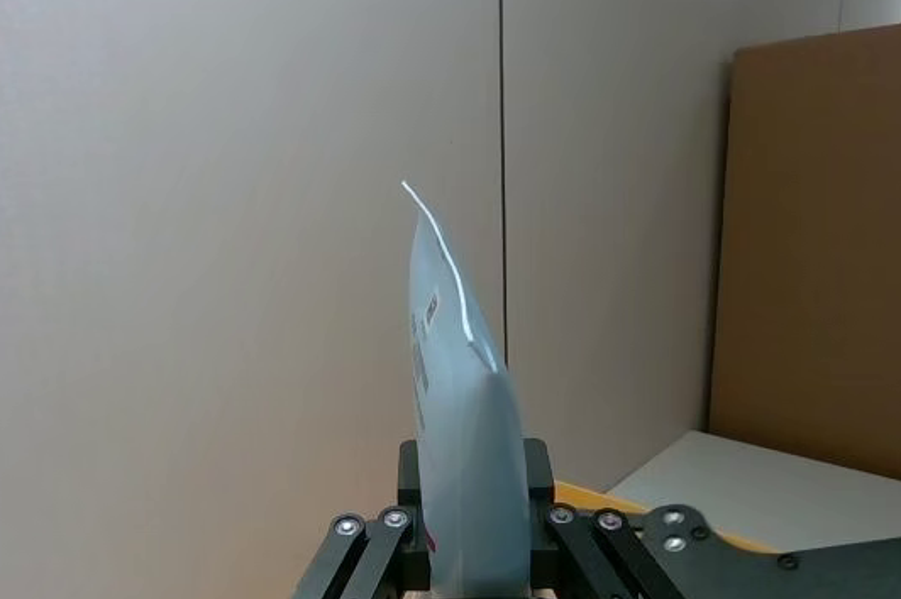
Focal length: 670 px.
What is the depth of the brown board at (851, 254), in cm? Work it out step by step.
True size: about 51.2 cm
Edge pixels: (851, 32), (851, 466)
Size in the image = 466 - 32 = 434 px
Distance = focal length * true size / size in the image = 670 * 51.2 / 434 = 79.0 cm
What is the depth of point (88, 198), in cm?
32.7
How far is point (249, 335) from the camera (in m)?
0.406
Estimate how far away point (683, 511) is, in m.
0.207
